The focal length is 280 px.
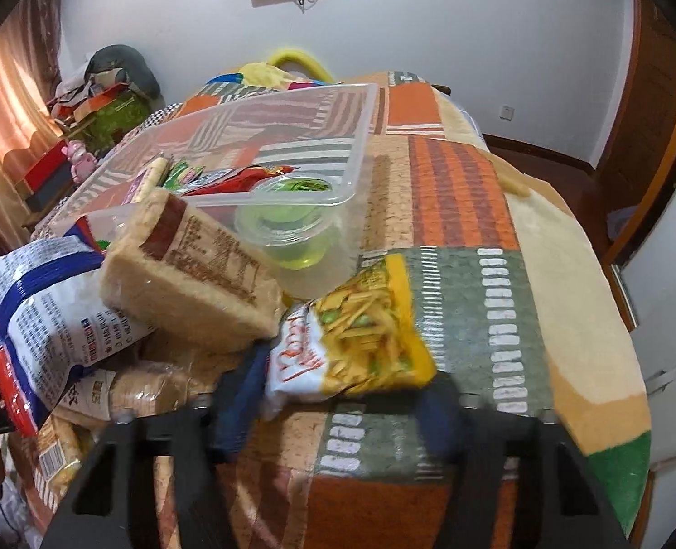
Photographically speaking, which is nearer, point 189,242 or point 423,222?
point 189,242

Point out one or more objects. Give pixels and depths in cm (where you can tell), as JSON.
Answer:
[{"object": "bin", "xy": [270, 128], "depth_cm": 22.5}, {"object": "beige block pack", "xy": [193, 273], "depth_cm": 8.6}, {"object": "green jelly cup", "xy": [288, 233], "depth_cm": 10.7}, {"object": "pink toy", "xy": [82, 160]}]

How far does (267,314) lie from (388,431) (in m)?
0.066

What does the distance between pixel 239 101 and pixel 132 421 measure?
24.0cm

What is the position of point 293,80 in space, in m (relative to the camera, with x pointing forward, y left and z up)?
(0.682, 0.129, 0.577)

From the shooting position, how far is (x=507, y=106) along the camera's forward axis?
1.207m

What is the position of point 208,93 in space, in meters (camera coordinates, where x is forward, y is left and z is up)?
(0.575, 0.343, 0.484)

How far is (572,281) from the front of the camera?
133 millimetres

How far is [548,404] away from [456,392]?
0.170ft

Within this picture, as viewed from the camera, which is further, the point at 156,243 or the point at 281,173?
the point at 281,173

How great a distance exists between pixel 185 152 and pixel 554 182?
70.41 inches

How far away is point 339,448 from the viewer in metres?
0.093

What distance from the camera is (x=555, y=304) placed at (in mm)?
119

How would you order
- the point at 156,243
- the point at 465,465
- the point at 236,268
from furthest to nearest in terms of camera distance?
the point at 236,268 → the point at 156,243 → the point at 465,465

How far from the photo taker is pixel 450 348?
0.378 feet

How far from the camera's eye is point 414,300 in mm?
135

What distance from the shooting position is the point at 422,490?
0.249ft

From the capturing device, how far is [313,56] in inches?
44.70
